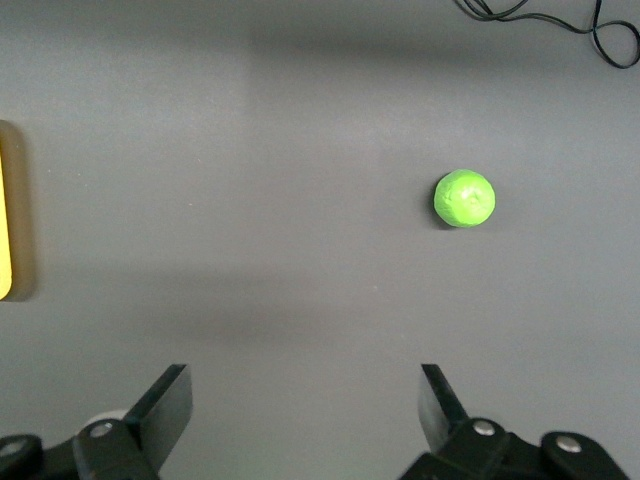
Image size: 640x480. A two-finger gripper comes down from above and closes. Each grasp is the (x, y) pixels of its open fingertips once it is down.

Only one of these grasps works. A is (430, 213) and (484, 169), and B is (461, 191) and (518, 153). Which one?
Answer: A

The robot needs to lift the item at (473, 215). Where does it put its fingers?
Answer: [[453, 231], [471, 164]]

